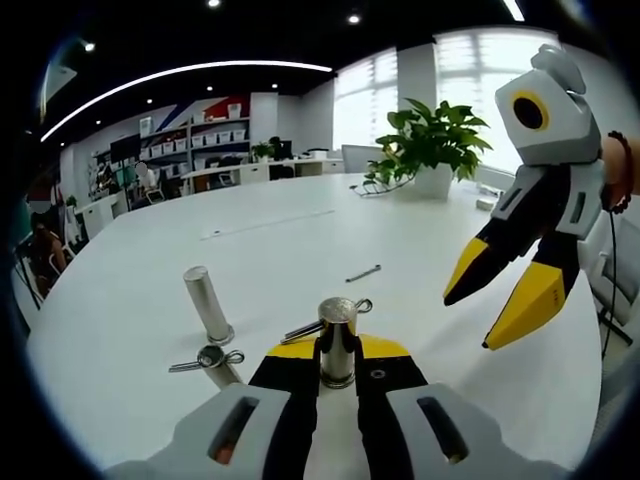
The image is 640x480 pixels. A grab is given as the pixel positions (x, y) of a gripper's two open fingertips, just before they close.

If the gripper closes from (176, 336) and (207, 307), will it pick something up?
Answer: No

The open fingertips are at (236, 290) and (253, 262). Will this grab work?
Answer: No

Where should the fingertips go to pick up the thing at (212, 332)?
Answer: [[184, 316], [231, 297]]

